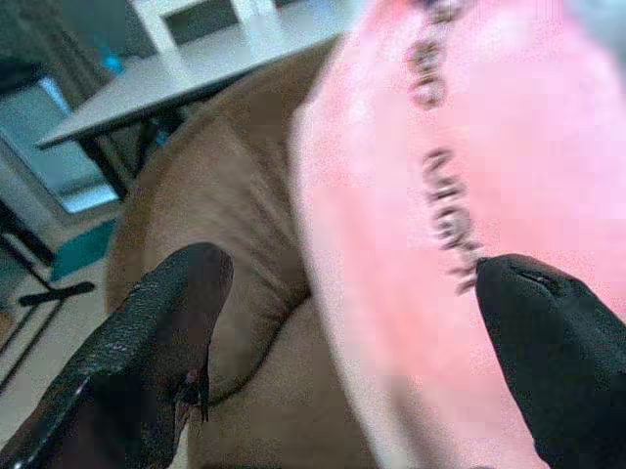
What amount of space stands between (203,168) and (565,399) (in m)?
0.599

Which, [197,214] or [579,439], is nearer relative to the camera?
[579,439]

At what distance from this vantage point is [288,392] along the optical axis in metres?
0.578

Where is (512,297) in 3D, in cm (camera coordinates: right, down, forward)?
(4.1, 1.4, 8.6)

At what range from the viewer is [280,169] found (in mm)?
646

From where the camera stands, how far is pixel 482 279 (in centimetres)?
10.2

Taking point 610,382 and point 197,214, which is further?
point 197,214

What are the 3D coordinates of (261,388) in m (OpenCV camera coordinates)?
(-0.089, 0.233, 0.602)

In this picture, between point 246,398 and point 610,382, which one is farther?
point 246,398

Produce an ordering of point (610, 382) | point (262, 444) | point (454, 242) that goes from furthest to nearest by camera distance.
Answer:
1. point (262, 444)
2. point (454, 242)
3. point (610, 382)

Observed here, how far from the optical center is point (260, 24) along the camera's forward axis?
3.490 feet

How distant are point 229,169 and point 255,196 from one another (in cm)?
5.9

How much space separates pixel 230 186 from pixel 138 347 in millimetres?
575

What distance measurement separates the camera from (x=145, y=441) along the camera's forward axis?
0.067 metres

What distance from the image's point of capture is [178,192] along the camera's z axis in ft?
1.927

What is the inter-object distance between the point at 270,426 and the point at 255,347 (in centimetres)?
12.4

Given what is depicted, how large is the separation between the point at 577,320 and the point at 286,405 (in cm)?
55.0

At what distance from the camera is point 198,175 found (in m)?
0.605

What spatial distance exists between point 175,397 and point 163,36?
1425 millimetres

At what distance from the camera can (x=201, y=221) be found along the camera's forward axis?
0.588m

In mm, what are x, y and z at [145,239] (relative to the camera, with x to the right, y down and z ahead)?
(-243, 7, 550)

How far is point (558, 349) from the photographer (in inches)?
2.86

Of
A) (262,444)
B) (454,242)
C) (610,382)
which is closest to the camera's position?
(610,382)
